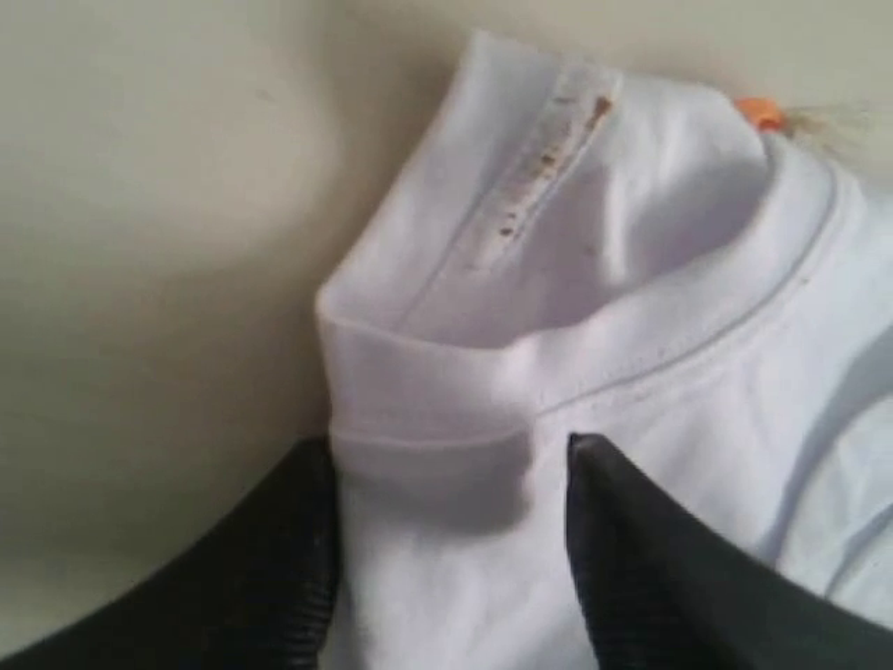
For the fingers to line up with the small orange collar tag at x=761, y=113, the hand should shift 6.9 cm right.
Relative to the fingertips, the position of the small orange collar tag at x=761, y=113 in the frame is higher.
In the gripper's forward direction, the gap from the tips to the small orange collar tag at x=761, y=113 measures 5.9 cm.
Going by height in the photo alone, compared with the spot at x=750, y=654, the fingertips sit higher.
